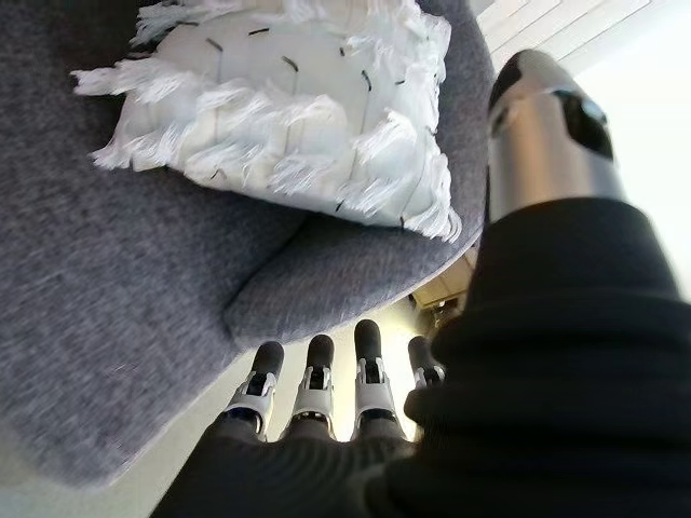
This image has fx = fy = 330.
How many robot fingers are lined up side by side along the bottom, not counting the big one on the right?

Four

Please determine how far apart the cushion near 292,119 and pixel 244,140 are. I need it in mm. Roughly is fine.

58

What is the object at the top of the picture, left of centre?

A white fringed pillow

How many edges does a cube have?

Twelve

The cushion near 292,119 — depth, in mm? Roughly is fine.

347

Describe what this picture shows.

A black and silver robot hand is reaching near a grey upholstered seat with a white fringed pillow on it.

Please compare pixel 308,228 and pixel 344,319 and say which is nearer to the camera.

pixel 344,319

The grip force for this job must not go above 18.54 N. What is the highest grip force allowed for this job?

The highest grip force allowed is 18.54 N.

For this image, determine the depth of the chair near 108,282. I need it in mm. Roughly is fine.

305

